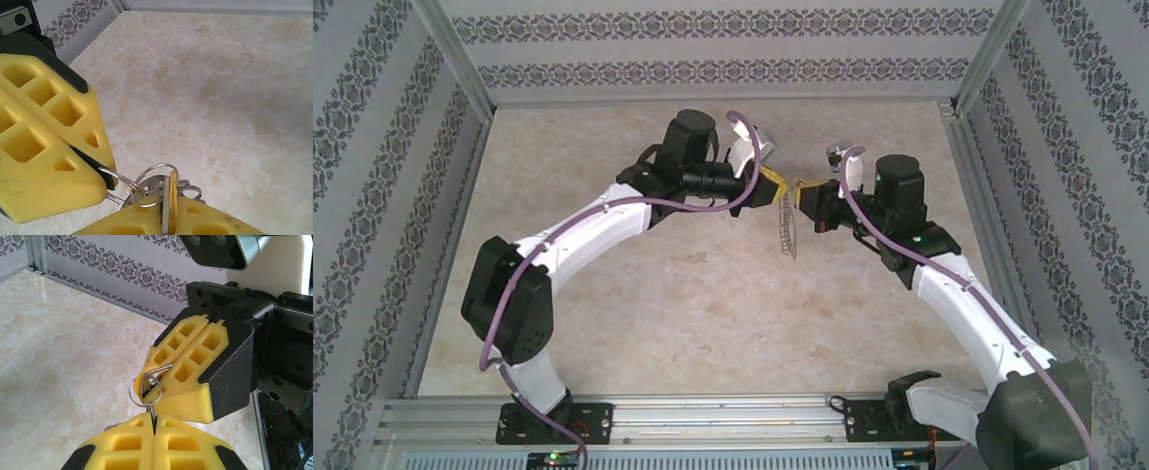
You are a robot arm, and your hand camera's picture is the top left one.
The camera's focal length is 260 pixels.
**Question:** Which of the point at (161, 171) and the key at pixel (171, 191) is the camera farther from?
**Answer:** The point at (161, 171)

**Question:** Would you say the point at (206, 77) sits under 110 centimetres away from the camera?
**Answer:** Yes

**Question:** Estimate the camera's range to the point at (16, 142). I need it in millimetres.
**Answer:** 86 millimetres

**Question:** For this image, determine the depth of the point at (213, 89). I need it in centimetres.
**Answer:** 44.7 centimetres

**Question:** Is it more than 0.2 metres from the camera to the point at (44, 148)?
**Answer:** No

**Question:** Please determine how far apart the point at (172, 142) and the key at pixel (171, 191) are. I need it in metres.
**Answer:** 0.336 metres

